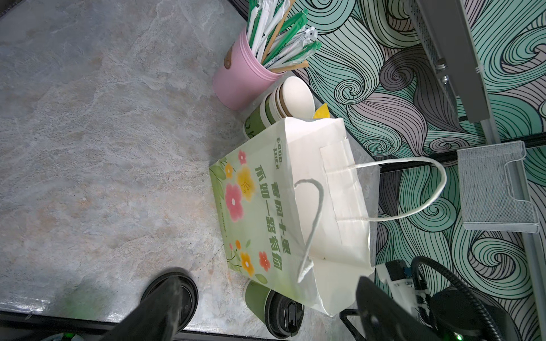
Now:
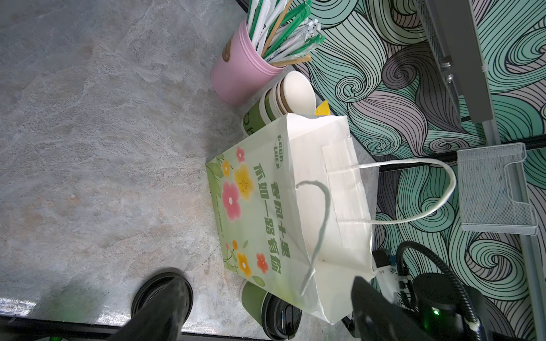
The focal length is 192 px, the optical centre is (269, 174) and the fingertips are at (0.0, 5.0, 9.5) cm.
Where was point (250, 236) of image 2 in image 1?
[253, 235]
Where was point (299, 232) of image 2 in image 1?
[298, 228]
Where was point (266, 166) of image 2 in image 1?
[266, 167]
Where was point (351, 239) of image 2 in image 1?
[350, 237]
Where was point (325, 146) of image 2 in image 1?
[323, 147]
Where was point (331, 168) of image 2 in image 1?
[329, 168]
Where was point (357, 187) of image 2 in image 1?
[354, 186]
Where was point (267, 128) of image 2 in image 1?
[267, 131]
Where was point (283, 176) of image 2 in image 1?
[282, 176]
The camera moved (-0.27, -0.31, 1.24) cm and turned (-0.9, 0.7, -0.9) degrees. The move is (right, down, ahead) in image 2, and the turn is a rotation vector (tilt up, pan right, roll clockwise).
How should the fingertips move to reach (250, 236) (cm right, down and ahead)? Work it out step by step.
Same point in image 1: (253, 235)
Lens distortion: small
With the camera's turn undone = (253, 235) rotated by (0.9, -0.7, 0.9) degrees = (250, 231)
Disparity in y = 231 − 236 = -5 px, too small to triangulate
Depth ≈ 28.7 cm
Right of the camera ≈ -2.7 cm
Down from the camera ≈ 8.8 cm
From the fingertips = (right, down, depth) − fingertips = (-2.7, 8.8, 28.7) − (0.0, 5.0, 9.5) = (-2.7, 3.8, 19.2) cm
Between the fingers? no
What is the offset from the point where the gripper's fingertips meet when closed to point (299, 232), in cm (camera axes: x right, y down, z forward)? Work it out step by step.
Same point in image 1: (298, 228)
Lens distortion: small
With the camera's turn undone = (298, 228) rotated by (0.9, -0.7, 0.9) degrees = (295, 225)
Disparity in y = 225 − 232 = -7 px, too small to triangulate
Depth ≈ 19.4 cm
Right of the camera ≈ 3.0 cm
Down from the camera ≈ 5.5 cm
From the fingertips = (right, down, depth) − fingertips = (3.0, 5.5, 19.4) − (0.0, 5.0, 9.5) = (3.0, 0.5, 9.9) cm
Between the fingers? no
